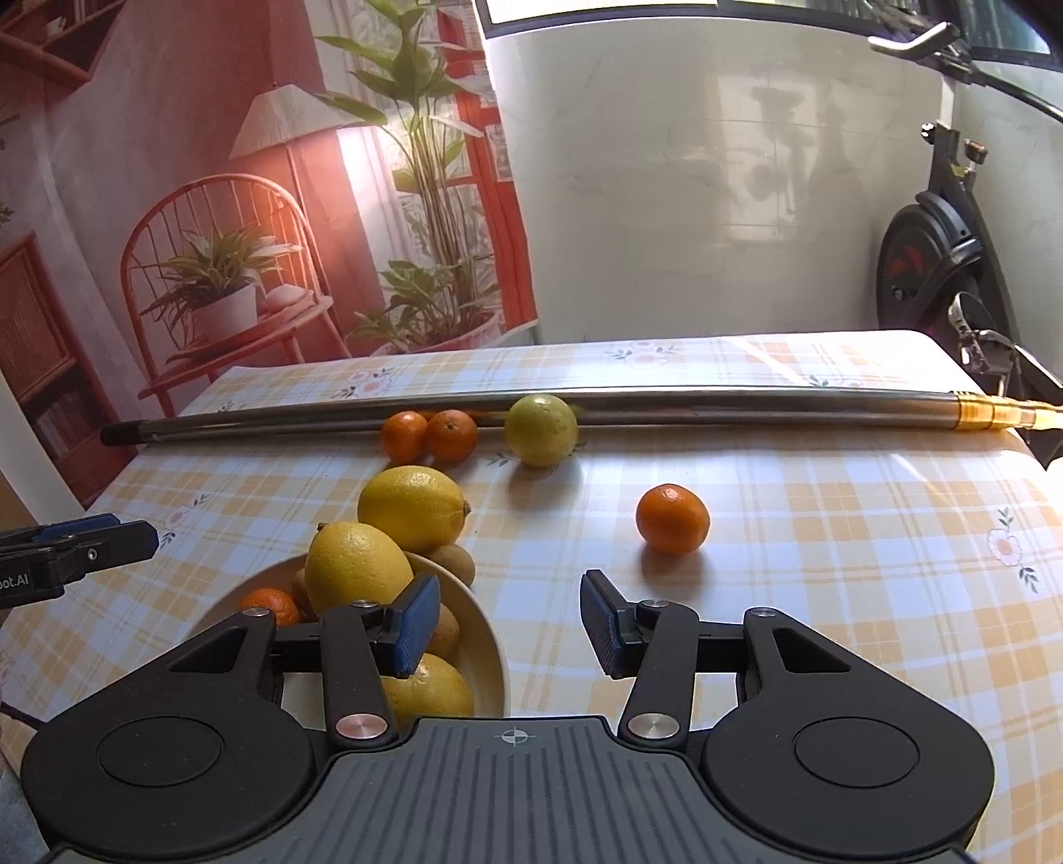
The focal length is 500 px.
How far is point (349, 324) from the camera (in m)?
1.03
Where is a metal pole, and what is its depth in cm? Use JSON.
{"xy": [665, 404], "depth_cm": 33.2}
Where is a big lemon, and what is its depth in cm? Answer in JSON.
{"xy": [357, 567], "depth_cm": 21.9}
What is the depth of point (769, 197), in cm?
108.4
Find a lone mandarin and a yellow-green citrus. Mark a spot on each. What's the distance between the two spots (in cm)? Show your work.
Lone mandarin: pixel (673, 519), depth: about 24.3 cm
Yellow-green citrus: pixel (540, 429), depth: about 31.5 cm
Gap across the image: about 8.1 cm
Depth gap = 31.5 - 24.3 = 7.2 cm
Straight-line distance = sqrt(gap across the image^2 + depth gap^2) = sqrt(8.1^2 + 7.2^2) = 10.8 cm
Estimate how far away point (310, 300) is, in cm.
95.0
